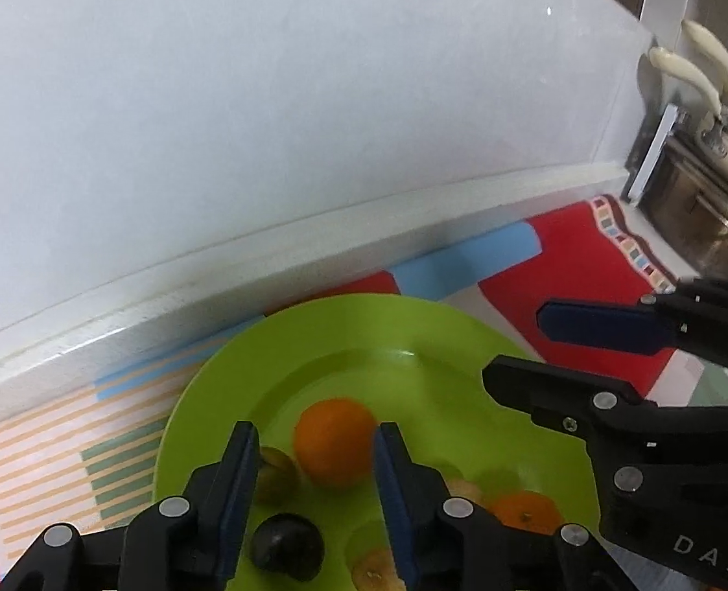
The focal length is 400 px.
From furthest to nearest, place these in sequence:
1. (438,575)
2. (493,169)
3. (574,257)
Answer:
(574,257)
(493,169)
(438,575)

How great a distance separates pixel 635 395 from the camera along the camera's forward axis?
0.09 m

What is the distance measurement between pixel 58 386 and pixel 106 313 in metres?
0.05

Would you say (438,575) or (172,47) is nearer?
(438,575)

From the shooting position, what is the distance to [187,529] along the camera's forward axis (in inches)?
2.58

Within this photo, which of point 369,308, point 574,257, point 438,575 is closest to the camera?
point 438,575

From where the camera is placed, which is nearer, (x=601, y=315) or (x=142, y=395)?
(x=601, y=315)

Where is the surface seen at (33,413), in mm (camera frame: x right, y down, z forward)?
(-175, 60, 151)

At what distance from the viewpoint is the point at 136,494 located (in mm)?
150

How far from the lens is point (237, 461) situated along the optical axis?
0.09m

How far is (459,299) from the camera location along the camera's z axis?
27.1 cm

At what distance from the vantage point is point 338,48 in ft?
0.52

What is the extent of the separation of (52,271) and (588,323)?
0.750 ft

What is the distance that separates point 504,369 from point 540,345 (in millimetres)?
154

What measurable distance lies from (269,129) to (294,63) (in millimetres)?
33

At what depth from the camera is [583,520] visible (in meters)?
0.15

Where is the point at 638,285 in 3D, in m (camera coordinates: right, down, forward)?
(0.279, -0.017, 0.333)

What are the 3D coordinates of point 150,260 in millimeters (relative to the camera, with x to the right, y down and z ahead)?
(-103, -19, 174)

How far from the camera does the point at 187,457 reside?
15.4 cm

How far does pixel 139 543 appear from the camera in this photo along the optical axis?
0.186ft

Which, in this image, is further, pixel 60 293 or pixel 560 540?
pixel 60 293

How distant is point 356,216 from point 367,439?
133mm

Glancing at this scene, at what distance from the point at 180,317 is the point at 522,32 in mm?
275
